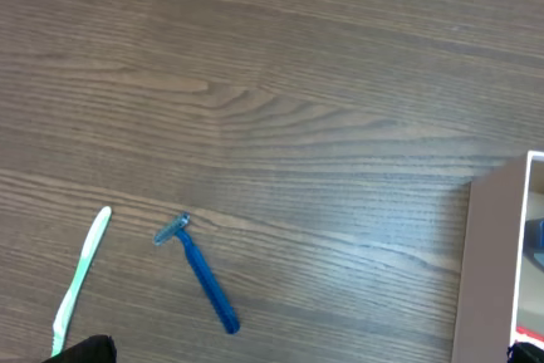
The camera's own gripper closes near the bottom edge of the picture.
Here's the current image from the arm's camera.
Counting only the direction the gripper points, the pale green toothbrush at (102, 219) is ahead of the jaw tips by 25.8 centimetres.
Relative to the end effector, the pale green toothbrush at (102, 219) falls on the left.
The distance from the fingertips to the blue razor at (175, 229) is 30.2 centimetres.
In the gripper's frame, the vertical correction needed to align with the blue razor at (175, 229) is 10.4 centimetres down.
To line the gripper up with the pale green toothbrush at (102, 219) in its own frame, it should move 19.3 centimetres to the left and 9.6 centimetres down.
